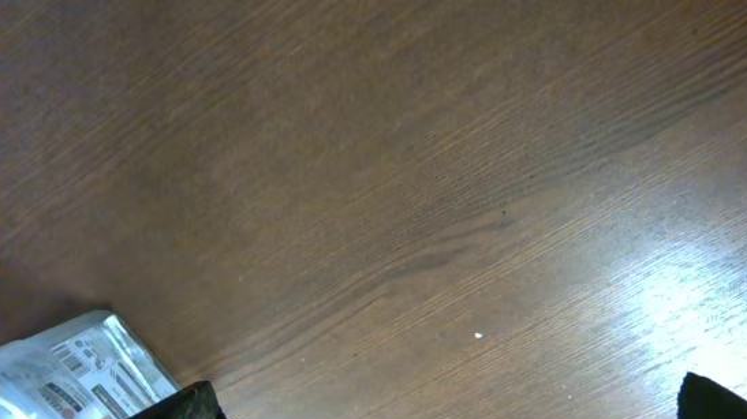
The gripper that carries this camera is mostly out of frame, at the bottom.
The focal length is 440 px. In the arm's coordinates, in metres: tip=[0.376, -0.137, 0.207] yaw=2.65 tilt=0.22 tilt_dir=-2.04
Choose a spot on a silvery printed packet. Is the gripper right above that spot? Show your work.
Silvery printed packet: pixel (74, 376)
Going straight down, the gripper lands at: (435, 230)
Error right in the picture ≈ -0.213 m
Error up in the picture ≈ -0.078 m
Picture right, in the arm's axes = (cos(yaw), sin(yaw)) = (cos(2.65), sin(2.65)) = (-0.882, 0.472)
Picture up, in the arm's axes = (-sin(yaw), cos(yaw)) = (-0.472, -0.882)
Move = error right * picture right + error up * picture up = -0.213 * (-0.882, 0.472) + (-0.078) * (-0.472, -0.882) = (0.225, -0.032) m
Target = tip + move = (0.376, -0.137) + (0.225, -0.032) = (0.601, -0.169) m
Length of the move = sqrt(0.225^2 + (-0.032)^2) = 0.227 m
Lined up (within 0.02 m)? 0.227 >= 0.02, so no
